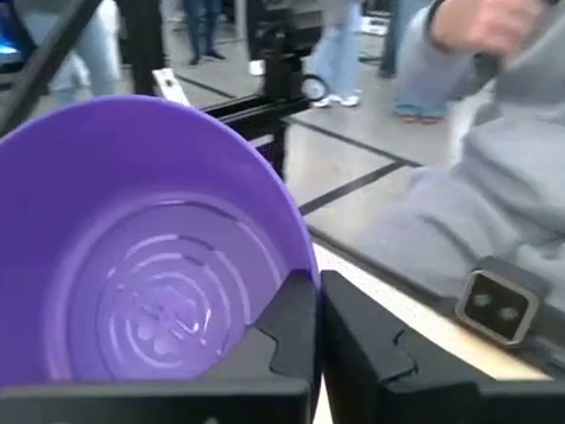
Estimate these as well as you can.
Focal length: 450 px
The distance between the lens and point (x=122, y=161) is 13.1 centimeters.
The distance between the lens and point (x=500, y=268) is 30.9 centimeters.
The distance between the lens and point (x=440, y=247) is 63.4 centimeters.
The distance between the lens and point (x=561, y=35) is 59.5 centimeters.
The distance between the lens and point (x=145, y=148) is 12.8 centimeters.
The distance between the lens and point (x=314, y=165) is 249.8 centimeters.
